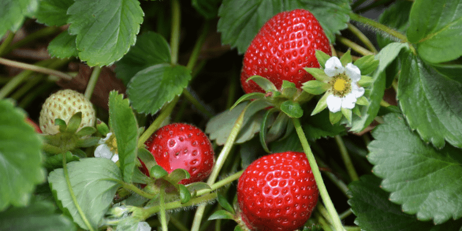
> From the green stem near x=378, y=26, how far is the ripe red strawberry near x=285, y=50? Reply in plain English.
The distance is about 0.048 metres.
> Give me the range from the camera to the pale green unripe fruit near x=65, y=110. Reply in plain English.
0.205 metres, roughly.
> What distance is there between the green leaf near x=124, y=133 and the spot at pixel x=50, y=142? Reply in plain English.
Somewhere around 0.031 metres.
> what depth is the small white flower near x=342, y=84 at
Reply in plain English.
0.195 metres.
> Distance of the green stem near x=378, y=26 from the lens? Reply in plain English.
I'd estimate 0.223 metres.
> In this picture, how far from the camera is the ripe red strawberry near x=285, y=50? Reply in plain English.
Looks like 0.203 metres.
